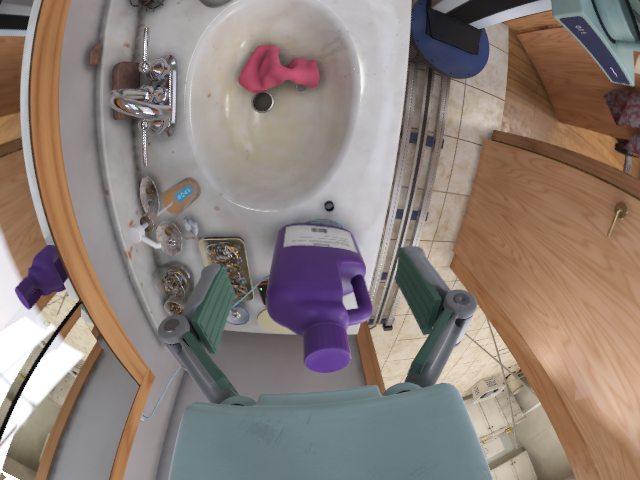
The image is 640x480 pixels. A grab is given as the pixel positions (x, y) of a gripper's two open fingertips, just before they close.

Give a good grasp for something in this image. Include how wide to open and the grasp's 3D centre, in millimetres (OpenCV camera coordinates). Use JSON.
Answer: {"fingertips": [[185, 231], [201, 215]], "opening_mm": 57, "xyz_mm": [-269, -35, 472]}

